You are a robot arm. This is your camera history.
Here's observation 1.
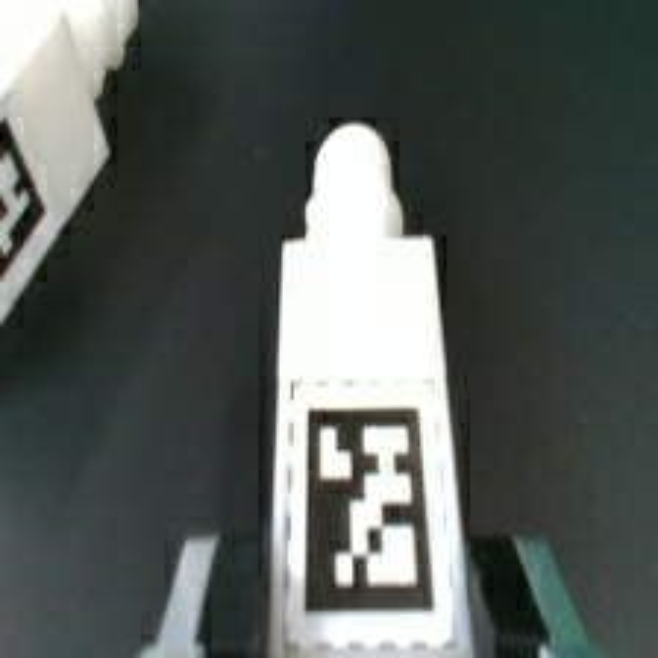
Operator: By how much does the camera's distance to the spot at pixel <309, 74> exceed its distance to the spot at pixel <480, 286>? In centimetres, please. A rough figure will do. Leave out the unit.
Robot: 3
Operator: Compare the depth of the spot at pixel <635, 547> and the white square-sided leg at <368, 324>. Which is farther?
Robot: spot at pixel <635, 547>
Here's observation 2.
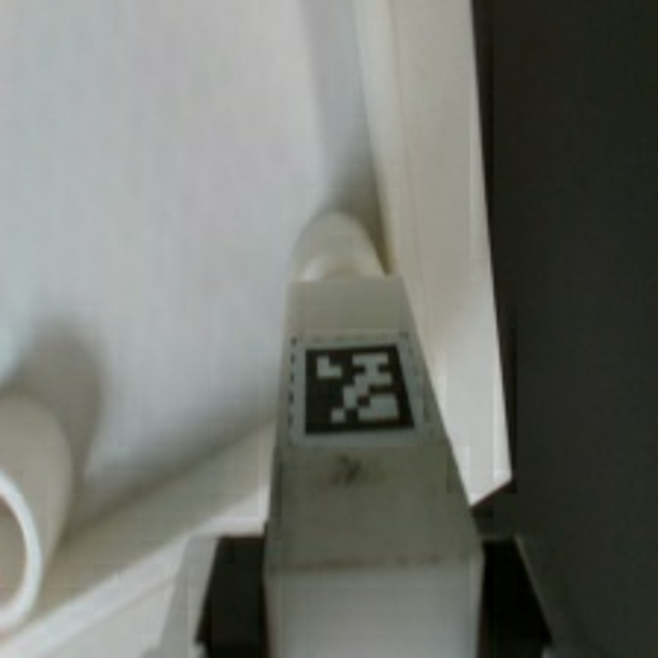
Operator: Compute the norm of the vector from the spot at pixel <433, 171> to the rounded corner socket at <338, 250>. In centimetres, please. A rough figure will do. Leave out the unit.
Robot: 3
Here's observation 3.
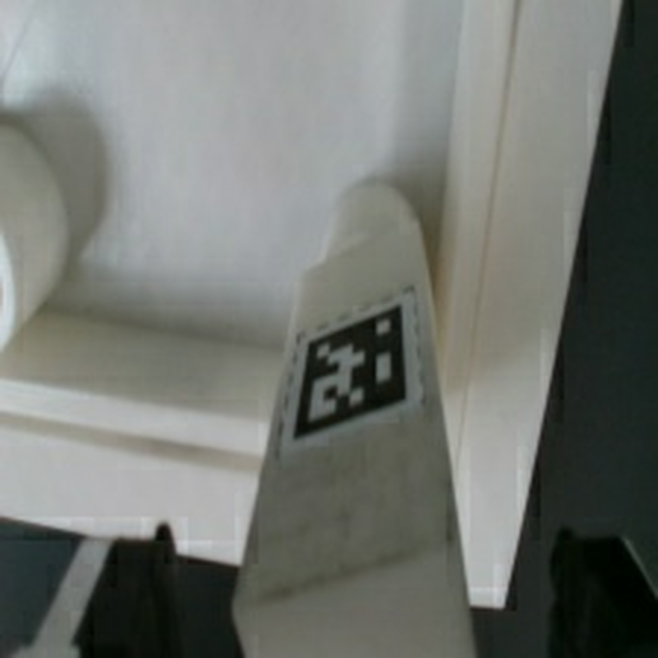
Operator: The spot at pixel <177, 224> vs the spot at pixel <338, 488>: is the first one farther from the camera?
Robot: Yes.
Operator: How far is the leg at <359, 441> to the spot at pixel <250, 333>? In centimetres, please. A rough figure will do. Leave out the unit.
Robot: 8
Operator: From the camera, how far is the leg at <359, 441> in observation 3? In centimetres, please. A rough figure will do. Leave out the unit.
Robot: 7
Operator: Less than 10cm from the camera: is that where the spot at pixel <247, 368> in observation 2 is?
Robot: No.
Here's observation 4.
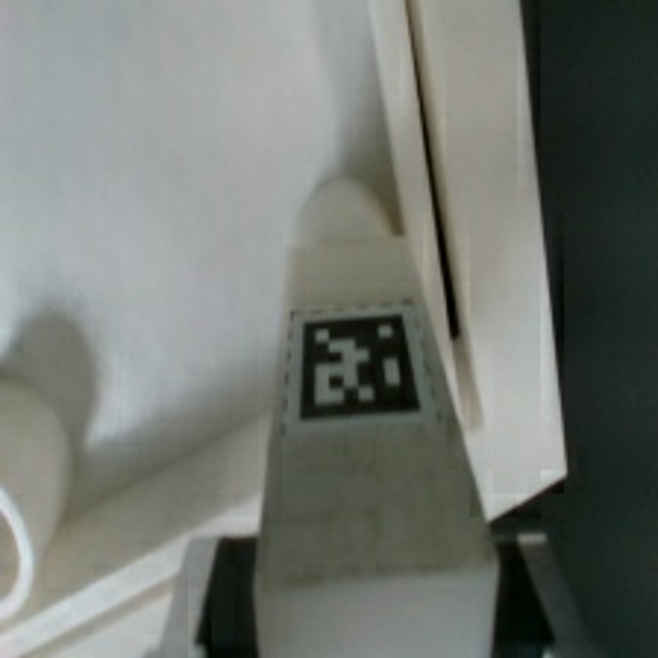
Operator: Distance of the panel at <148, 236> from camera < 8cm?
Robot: No.
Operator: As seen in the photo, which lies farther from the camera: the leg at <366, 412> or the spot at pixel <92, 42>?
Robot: spot at pixel <92, 42>
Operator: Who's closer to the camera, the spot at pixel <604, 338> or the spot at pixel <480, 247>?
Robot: spot at pixel <480, 247>
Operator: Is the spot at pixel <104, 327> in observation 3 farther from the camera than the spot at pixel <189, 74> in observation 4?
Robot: Yes.
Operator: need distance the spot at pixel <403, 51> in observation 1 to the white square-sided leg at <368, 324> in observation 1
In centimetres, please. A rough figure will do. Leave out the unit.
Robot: 10
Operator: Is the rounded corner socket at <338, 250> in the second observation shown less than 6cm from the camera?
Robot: No.
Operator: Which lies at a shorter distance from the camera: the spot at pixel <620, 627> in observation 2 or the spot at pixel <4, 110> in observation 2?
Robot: spot at pixel <4, 110> in observation 2
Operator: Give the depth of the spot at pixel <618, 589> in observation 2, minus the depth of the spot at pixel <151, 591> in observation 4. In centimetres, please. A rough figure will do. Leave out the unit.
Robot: 6
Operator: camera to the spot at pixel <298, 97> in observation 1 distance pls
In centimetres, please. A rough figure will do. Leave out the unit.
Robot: 15
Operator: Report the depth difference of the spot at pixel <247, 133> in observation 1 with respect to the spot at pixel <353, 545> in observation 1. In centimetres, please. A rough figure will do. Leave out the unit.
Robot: 8
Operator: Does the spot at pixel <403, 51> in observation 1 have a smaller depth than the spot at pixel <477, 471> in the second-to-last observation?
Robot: No.
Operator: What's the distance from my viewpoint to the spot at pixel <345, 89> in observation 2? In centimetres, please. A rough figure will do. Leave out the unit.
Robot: 15
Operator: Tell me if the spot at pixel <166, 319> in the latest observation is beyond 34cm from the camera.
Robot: No.
